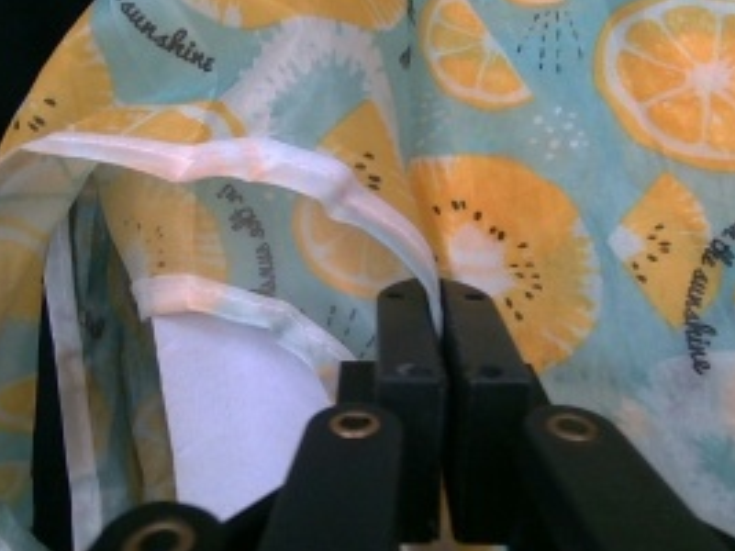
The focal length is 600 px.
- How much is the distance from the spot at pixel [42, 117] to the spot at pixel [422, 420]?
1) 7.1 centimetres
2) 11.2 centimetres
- 2
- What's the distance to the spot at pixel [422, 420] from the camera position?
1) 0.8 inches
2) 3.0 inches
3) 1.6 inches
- 2
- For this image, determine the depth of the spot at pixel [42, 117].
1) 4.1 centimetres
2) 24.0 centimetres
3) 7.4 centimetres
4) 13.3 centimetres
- 4
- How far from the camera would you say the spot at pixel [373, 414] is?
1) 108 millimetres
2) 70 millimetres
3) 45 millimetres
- 2
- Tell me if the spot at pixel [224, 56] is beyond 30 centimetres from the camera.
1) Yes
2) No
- 2
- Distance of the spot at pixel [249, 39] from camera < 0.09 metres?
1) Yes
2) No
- 2
